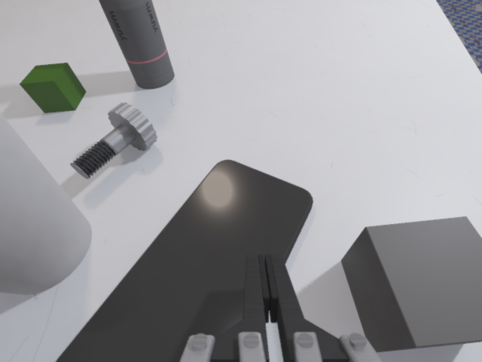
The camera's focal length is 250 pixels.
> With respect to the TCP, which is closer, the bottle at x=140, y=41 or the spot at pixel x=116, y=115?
The spot at pixel x=116, y=115.
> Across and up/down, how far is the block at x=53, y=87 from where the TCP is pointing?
Jog 186 millimeters to the left and 90 millimeters up.
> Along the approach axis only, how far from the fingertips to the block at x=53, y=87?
About 141 millimeters.
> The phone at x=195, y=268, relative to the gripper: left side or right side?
Looks like left.
